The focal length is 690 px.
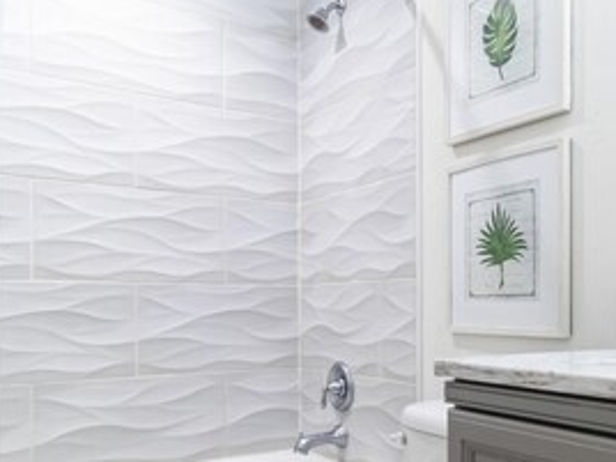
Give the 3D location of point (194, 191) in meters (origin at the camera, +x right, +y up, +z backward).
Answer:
(-0.38, 0.13, -2.70)

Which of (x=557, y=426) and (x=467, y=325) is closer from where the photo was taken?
(x=557, y=426)

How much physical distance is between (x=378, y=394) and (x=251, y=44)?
4.68ft

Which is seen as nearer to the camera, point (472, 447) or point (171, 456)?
point (472, 447)

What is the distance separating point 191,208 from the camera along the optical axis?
8.80 ft

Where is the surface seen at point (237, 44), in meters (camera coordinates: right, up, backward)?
(-0.23, 0.67, -2.82)

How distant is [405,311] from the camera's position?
2140 millimetres

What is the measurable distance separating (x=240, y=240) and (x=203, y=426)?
2.32 feet

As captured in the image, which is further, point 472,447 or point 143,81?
point 143,81

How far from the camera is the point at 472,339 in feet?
5.95

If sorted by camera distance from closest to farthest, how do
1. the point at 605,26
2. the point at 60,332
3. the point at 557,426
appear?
the point at 557,426 < the point at 605,26 < the point at 60,332

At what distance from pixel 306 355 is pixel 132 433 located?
672 millimetres

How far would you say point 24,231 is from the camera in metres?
2.45

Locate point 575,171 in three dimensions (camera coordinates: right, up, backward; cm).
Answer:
(61, 14, -151)

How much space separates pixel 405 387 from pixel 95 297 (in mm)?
1094

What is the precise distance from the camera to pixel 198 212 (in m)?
2.69

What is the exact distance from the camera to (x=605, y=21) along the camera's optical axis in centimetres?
147

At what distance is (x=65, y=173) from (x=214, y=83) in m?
0.62

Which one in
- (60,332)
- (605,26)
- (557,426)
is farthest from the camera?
(60,332)

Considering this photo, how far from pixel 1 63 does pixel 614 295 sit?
1.99 m

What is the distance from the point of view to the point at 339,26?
2635 mm

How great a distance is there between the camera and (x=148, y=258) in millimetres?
2602

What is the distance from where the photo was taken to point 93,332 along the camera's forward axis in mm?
2496
